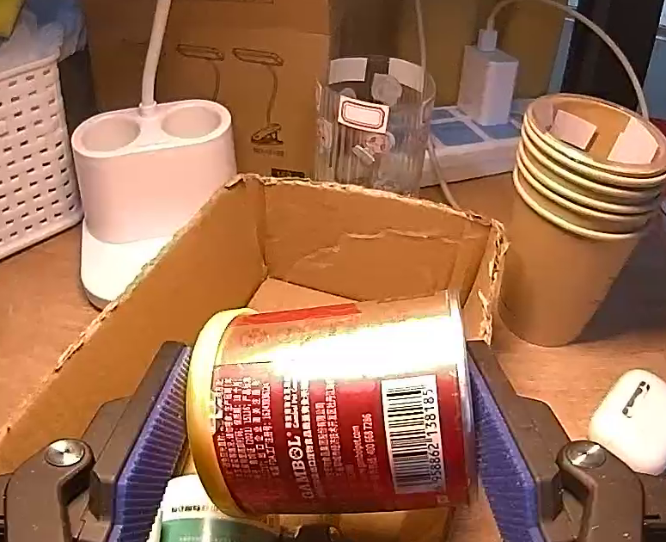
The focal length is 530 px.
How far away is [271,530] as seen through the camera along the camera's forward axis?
0.15 m

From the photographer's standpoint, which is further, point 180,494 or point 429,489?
point 180,494

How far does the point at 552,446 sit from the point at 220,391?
0.215 ft

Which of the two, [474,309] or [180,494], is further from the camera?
[474,309]

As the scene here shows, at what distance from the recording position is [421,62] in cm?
34.1

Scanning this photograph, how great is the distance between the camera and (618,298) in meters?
0.28

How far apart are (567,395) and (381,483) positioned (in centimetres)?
16.7

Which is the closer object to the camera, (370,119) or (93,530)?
(93,530)

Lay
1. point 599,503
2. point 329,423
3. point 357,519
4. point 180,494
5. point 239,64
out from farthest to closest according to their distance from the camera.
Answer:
point 239,64 > point 357,519 > point 180,494 > point 329,423 > point 599,503

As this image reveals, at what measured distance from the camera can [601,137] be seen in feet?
0.76

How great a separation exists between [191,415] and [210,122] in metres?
0.22

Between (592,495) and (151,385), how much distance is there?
8.2cm

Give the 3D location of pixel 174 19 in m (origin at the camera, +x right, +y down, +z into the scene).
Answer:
(-0.090, -0.140, 0.265)

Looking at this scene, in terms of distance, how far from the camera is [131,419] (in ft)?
0.29

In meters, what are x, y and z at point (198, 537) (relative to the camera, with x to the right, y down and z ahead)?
(-0.039, 0.080, 0.140)

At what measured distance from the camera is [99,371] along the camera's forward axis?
0.17 m

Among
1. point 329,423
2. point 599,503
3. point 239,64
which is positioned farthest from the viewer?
point 239,64

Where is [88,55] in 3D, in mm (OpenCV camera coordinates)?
(-160, -137, 298)

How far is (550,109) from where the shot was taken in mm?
223

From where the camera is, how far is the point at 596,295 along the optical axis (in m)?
0.23

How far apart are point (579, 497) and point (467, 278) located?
17.4 centimetres

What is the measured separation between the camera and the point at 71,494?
0.236ft

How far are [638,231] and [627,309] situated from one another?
3.71 inches
